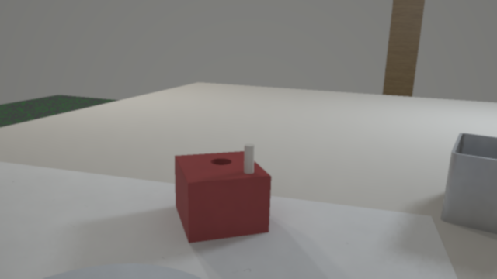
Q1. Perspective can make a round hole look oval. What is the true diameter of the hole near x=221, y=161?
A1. 0.016 m.

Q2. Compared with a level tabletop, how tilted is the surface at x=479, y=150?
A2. 90 degrees.

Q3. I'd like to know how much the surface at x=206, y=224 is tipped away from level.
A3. 90 degrees.

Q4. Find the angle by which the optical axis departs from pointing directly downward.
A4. 75 degrees.

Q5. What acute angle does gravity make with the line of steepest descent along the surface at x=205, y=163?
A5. 90 degrees.

